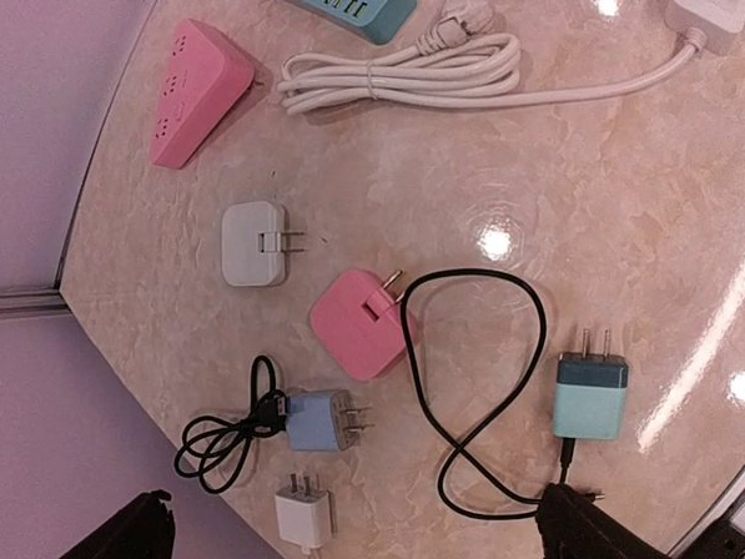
> Compared to the light-blue wall adapter near (322, 423), which way vertically is the pink adapter near (355, 318) in the image, down or up?
up
> Which way, right or left, must a person slide the white adapter near (255, 240) in this image to put it in line with the gripper?
right
> What 3D move in camera directions (left/right, up/down, forward/back) takes the white adapter near (255, 240) to the position of the light-blue wall adapter near (322, 423)?
5.3 cm to the right, 13.1 cm down, 3.4 cm back
> Does 11 cm of forward motion undershoot the pink adapter near (355, 318), in terms of where the gripper's fingertips end up? (yes/no)
yes
